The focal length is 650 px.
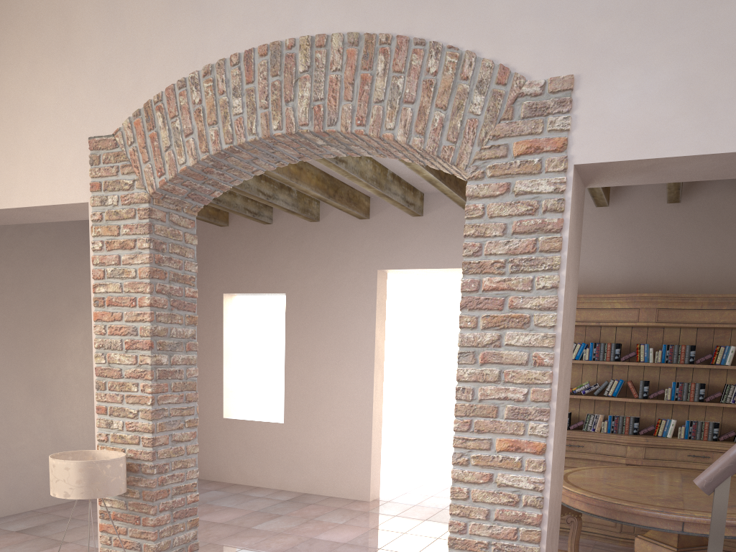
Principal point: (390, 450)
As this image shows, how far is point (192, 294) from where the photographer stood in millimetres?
3881

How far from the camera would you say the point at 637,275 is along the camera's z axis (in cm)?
526

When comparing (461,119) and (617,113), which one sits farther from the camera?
(461,119)

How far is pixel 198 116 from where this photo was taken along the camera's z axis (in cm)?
331

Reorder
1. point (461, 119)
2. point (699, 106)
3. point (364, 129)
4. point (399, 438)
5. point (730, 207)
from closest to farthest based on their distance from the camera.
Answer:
point (699, 106)
point (461, 119)
point (364, 129)
point (730, 207)
point (399, 438)

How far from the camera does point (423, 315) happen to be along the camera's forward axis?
9.08 meters

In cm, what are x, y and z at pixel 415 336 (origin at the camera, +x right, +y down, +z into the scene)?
(36, -160, 917)

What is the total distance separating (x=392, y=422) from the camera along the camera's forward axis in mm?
9461

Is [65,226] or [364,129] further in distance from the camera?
[65,226]

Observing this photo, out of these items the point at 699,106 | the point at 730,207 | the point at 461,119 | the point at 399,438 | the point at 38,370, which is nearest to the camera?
the point at 699,106

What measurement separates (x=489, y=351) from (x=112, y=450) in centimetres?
231

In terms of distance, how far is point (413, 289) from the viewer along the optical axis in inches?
358

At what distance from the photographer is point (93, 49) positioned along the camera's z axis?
3.54 m

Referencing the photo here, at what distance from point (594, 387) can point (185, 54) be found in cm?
367

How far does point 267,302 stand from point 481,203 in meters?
7.69

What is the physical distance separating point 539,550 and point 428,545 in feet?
7.21

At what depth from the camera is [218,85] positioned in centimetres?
324

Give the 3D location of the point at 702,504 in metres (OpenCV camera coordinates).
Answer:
(1.61, 0.28, 3.35)

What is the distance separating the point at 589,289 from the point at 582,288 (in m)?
0.06

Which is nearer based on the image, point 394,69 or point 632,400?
point 394,69

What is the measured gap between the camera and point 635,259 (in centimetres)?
525

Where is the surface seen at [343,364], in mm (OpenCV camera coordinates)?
(-454, -845, 6402)

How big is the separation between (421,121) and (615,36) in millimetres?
825
